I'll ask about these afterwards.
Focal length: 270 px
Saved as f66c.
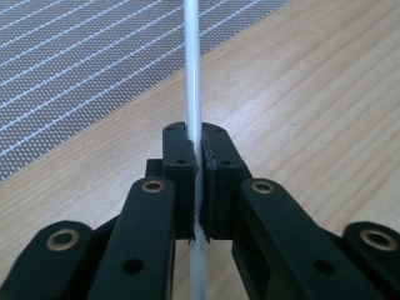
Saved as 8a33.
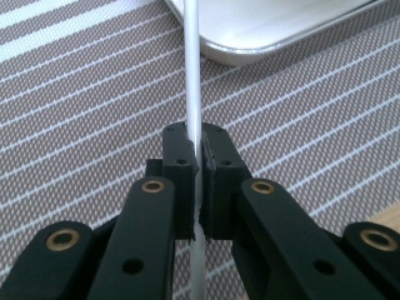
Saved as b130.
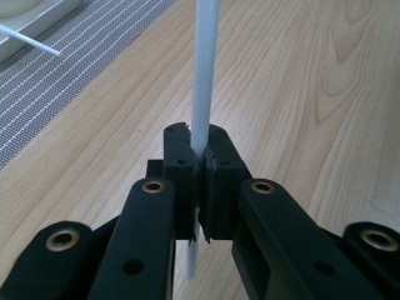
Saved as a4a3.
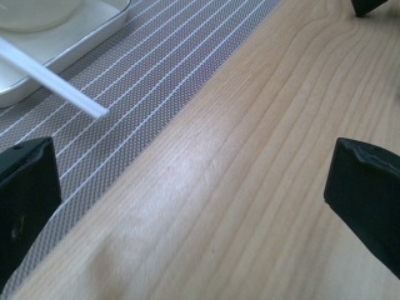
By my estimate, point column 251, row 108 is 18.8cm from the camera.
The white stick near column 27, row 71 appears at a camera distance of 15.3cm.
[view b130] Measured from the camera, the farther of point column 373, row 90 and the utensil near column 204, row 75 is point column 373, row 90.
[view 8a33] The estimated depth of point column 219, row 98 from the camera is 13.5cm.
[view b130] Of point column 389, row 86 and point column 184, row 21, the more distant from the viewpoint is point column 184, row 21.
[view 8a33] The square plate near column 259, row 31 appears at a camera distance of 14.8cm.
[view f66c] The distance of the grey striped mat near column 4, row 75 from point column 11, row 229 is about 8.6cm.
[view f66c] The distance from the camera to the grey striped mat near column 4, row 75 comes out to 14.2cm.
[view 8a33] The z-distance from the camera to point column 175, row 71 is 13.9cm.
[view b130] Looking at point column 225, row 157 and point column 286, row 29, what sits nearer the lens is point column 225, row 157.
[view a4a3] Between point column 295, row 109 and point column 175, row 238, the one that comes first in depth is point column 175, row 238.
